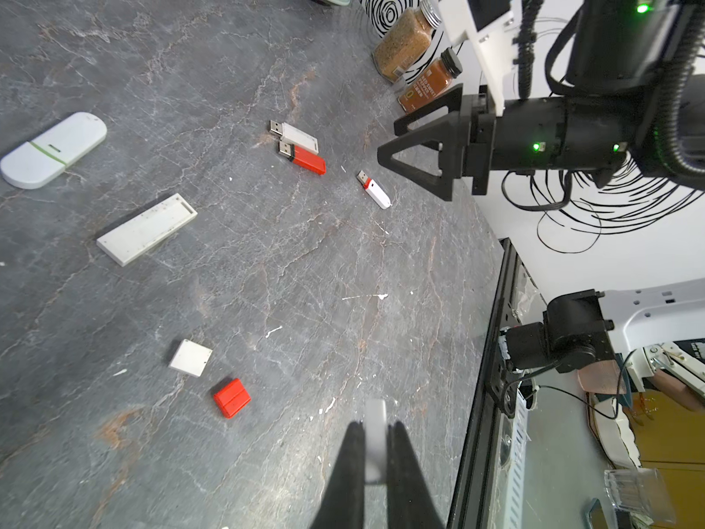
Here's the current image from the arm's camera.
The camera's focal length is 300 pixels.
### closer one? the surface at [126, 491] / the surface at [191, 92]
the surface at [126, 491]

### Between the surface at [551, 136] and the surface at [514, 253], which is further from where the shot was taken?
the surface at [514, 253]

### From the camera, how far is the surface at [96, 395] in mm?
162 mm

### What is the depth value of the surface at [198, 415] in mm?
186 mm

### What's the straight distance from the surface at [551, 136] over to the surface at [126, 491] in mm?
354 mm

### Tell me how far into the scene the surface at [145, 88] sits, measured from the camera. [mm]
235 mm

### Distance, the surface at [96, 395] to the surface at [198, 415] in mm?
50 mm

